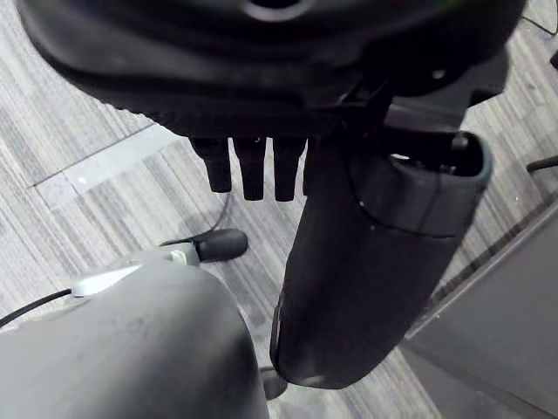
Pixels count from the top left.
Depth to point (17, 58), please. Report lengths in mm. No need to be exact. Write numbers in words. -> Five hundred fifty-three millimetres
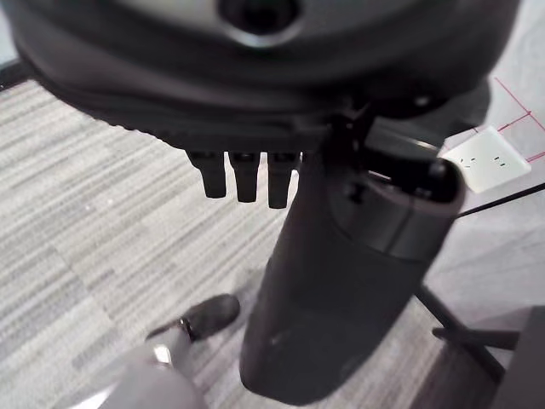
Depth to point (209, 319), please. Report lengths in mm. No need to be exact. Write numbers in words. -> Five hundred forty-six millimetres
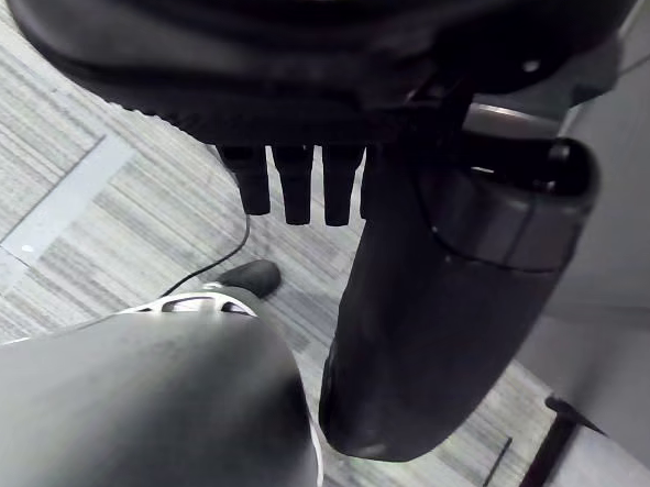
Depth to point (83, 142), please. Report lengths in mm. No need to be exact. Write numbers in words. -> Six hundred sixteen millimetres
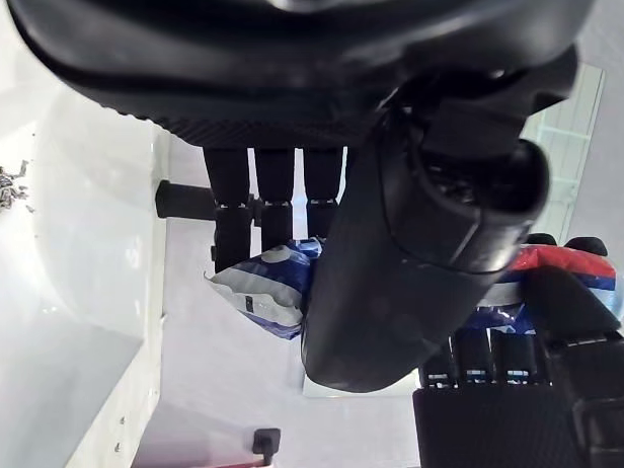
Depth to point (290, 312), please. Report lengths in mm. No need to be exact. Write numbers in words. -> One hundred millimetres
